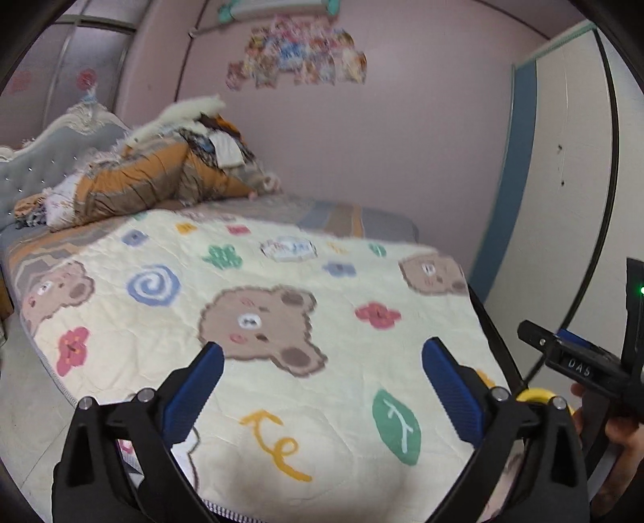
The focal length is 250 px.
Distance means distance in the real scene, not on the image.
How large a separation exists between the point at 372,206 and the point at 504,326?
4.103ft

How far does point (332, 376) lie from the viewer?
0.285m

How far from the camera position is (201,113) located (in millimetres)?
1202

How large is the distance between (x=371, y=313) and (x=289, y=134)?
1.734 metres

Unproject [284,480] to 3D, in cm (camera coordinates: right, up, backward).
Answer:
(-3.2, -17.6, -15.5)

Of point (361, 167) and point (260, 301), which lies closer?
point (260, 301)

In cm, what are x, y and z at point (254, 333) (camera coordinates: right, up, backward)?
(-9.6, -8.5, -33.4)

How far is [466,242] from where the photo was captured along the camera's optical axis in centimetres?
170.5

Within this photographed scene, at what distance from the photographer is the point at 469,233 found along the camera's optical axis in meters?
1.670

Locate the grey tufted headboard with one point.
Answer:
(44,157)

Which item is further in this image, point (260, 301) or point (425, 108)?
point (425, 108)

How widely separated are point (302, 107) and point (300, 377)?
6.290 ft

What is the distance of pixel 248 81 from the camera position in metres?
1.545

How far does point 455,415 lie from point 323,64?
83.53 inches

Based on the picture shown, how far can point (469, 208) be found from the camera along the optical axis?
1.597 meters

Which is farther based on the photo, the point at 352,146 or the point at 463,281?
the point at 352,146

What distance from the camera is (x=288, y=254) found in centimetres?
62.6

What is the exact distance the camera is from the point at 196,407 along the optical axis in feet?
0.251
